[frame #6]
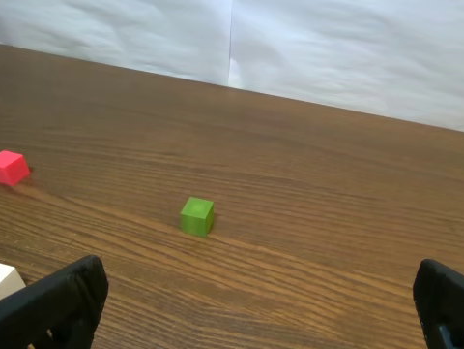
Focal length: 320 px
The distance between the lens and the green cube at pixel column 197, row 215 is 322mm.
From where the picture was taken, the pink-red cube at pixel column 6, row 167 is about 370mm away.
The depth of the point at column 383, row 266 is 307mm.
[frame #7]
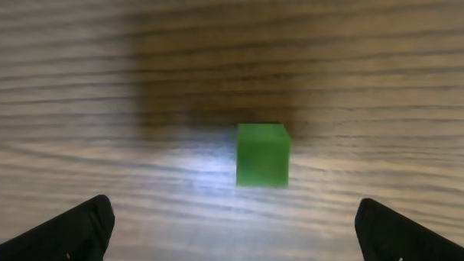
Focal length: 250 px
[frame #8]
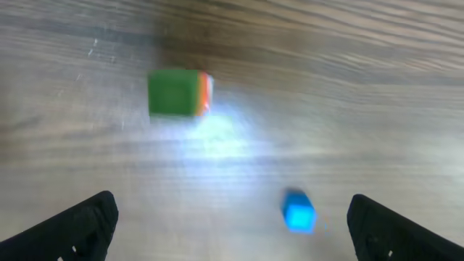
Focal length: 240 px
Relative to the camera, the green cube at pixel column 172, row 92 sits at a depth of 134mm.
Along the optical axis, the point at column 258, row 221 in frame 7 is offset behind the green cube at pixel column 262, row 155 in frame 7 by 42mm.
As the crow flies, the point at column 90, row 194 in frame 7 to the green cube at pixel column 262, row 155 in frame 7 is 122mm.
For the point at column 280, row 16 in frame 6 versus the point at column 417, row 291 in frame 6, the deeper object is the point at column 280, row 16 in frame 6.
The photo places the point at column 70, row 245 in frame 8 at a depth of 73mm.
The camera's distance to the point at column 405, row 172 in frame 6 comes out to 445mm.
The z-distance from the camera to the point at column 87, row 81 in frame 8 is 227mm.
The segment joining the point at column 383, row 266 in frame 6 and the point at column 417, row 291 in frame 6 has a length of 243mm.
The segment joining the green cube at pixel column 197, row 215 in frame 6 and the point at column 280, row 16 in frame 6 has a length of 411mm.
